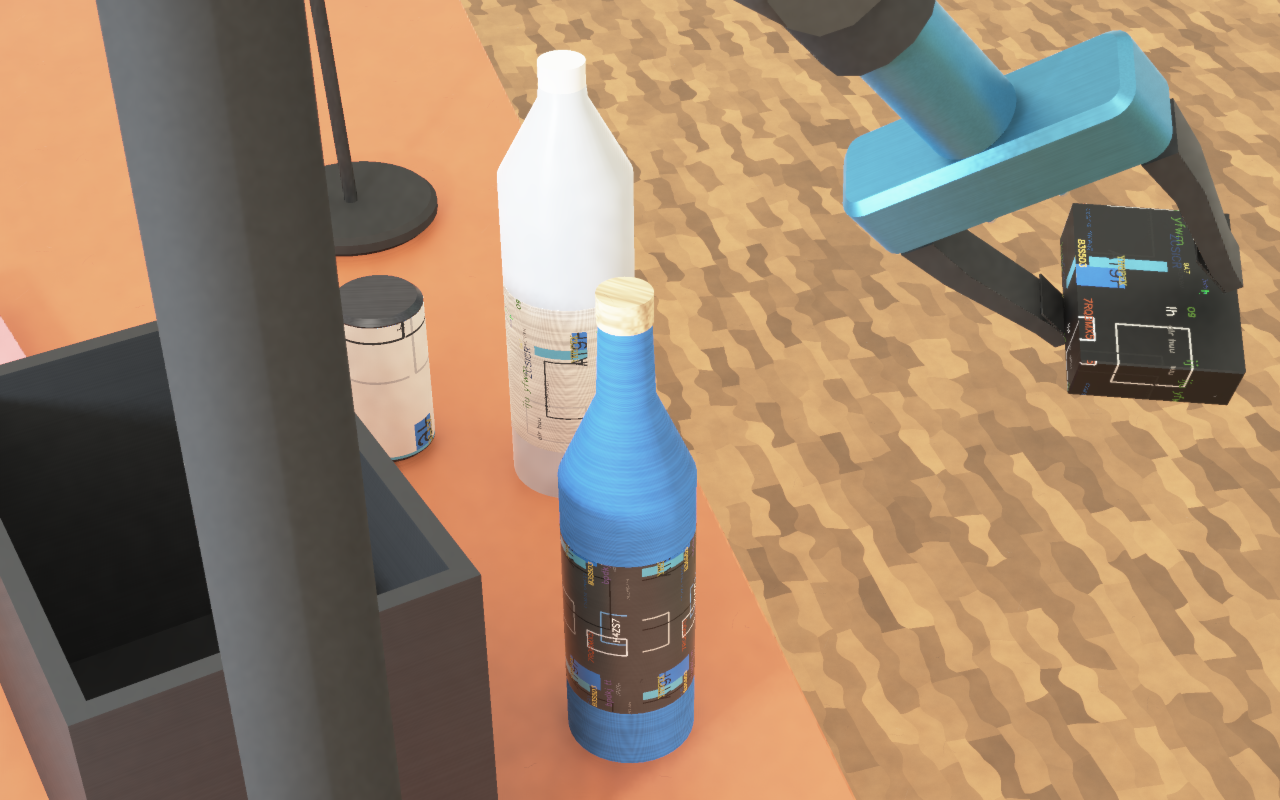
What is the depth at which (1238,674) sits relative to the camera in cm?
249.6

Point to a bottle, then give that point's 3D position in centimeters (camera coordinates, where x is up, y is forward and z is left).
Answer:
[628, 548], at (-8.0, 99.2, 0.6)

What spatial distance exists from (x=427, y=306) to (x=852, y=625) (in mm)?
1243

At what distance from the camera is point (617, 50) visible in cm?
414.4

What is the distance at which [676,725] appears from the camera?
1.084 meters

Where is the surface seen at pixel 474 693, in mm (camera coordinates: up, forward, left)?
(-147, 928, 83)

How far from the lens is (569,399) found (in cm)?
124.2

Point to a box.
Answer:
[1145, 310]

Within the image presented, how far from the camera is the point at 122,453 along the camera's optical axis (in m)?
1.096

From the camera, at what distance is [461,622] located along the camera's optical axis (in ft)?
2.945

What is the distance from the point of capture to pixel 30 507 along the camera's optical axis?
1083mm

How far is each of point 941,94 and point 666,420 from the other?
1.022ft

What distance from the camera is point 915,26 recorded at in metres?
0.690

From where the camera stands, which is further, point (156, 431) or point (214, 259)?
point (156, 431)

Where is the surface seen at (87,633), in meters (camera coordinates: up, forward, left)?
(-0.145, 1.150, 0.343)

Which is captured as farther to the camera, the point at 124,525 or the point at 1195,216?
the point at 124,525

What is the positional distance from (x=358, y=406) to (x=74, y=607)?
0.829ft

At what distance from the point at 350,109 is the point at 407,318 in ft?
1.921

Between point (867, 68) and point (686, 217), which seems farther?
point (686, 217)
